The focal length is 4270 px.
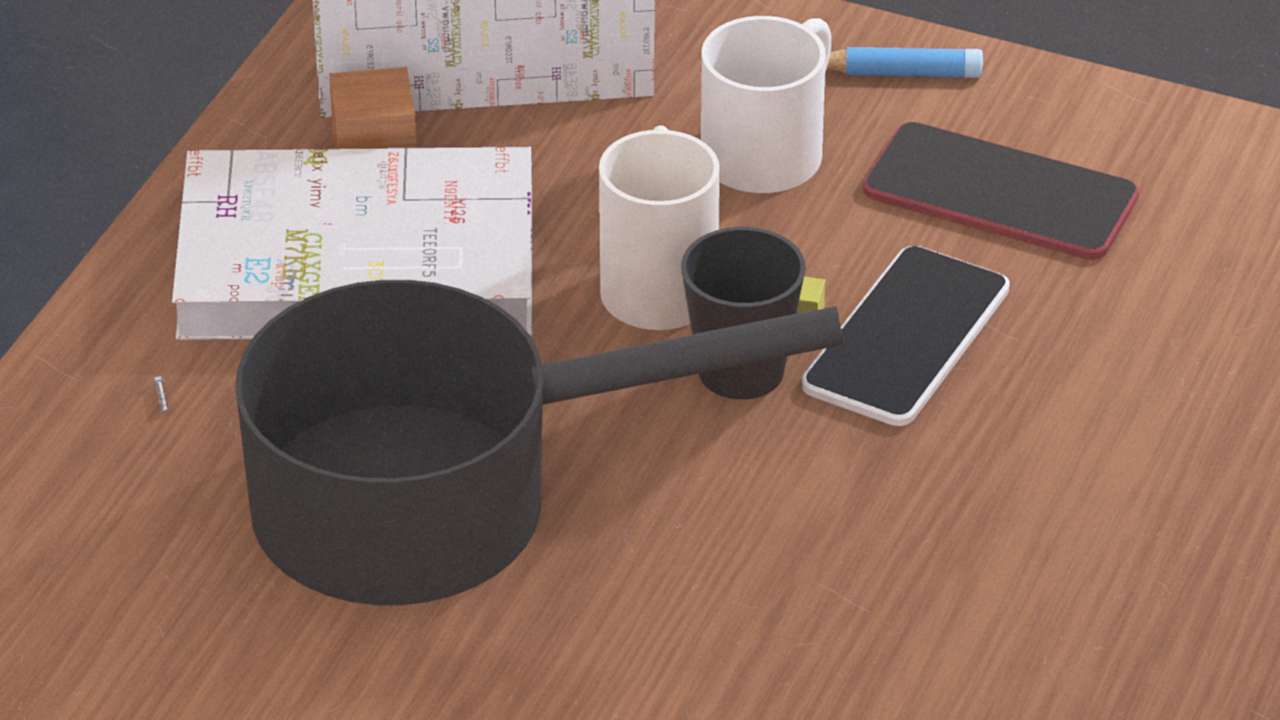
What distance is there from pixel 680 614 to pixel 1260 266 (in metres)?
0.462

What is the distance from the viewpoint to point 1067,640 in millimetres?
2335

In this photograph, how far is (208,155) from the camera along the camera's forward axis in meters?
2.610

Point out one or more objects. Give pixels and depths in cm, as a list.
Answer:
- mug (653, 223): 247.9 cm

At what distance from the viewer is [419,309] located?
242.8 centimetres

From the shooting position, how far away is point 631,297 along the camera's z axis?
2.521m

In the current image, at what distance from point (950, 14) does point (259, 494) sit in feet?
5.871

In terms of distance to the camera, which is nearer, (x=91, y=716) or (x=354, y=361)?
(x=91, y=716)

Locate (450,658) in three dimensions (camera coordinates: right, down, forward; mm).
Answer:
(-103, 163, 2325)

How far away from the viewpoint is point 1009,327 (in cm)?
253.4

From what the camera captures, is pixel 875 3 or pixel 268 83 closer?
pixel 268 83

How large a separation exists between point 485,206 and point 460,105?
13.8 cm

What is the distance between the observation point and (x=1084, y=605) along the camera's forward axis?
2356 millimetres

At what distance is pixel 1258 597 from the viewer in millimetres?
2361

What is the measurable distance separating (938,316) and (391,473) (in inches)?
13.59

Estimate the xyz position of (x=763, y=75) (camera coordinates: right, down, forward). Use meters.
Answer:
(0.077, -0.177, 2.661)

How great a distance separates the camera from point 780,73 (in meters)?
2.657

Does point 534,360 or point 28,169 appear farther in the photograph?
point 28,169
